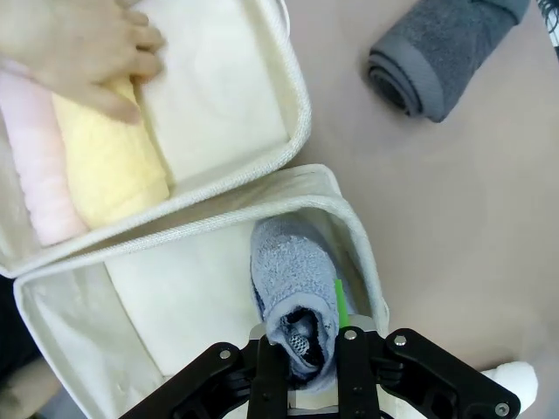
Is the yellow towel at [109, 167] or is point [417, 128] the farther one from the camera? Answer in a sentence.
Point [417, 128] sits farther back.

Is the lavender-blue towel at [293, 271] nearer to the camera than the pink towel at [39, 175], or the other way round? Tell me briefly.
Closer: the lavender-blue towel

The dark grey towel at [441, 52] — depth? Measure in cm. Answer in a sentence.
It's 18.9 cm away.

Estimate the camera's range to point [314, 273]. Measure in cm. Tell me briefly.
12.5 cm, roughly.

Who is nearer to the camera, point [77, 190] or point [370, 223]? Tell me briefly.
Looks like point [77, 190].

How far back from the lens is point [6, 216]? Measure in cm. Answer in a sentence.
The depth is 21.2 cm.

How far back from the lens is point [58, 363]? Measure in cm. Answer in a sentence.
It's about 21.7 cm away.

